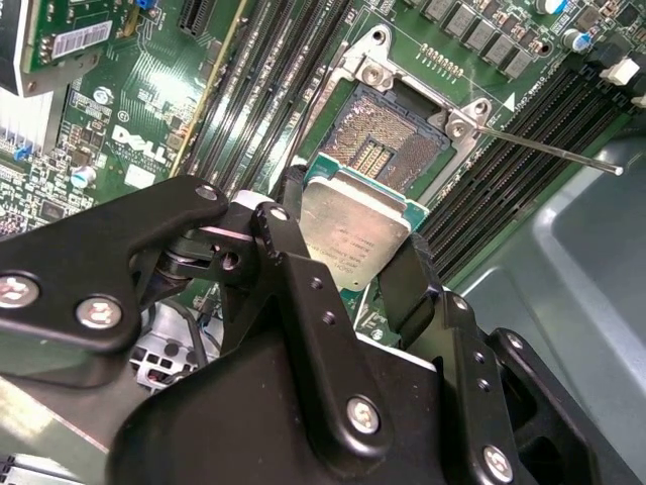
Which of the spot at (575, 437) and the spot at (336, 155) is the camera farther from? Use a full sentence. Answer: Comparing the spot at (575, 437) with the spot at (336, 155), the object at greater depth is the spot at (336, 155).
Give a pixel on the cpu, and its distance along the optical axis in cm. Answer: (355, 225), 14.7 cm
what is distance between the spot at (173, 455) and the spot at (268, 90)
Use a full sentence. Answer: The vector from the spot at (173, 455) to the spot at (268, 90) has a length of 15.4 cm.
